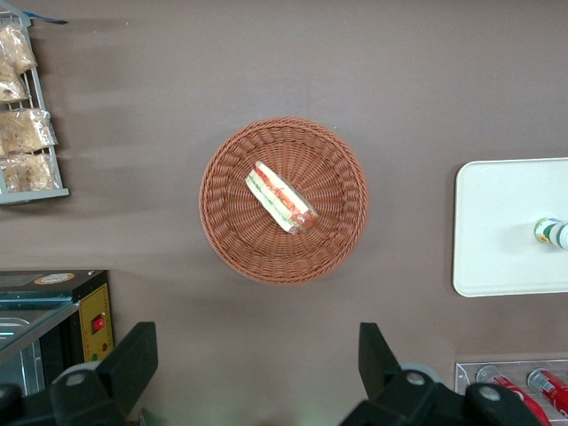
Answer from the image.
Question: Distance of the spot at pixel [533, 208] from camera < 0.28 m? (yes/no)
Answer: No.

Question: What's the range from the camera to the spot at pixel [327, 327] (m)? No need to be exact. Just the number.
Answer: 0.66

Question: For this image, determine the depth of the spot at pixel [438, 106]. (in m) No need to be exact. Just the number.
Answer: 0.60

Question: Is the separation between the spot at pixel [555, 84] and the camera under 1.2 m? (yes/no)
Answer: Yes.

Question: What depth would a depth sensor at the camera report for the spot at pixel [321, 331] (m)? No need to be exact. Just the number.
Answer: 0.66

Question: How far back from the lens is the spot at pixel [145, 143] (m)? No need to be exact. Just the number.
Answer: 0.60

Question: Under 0.3 m from the camera, the spot at pixel [536, 256]? (yes/no)
Answer: No.

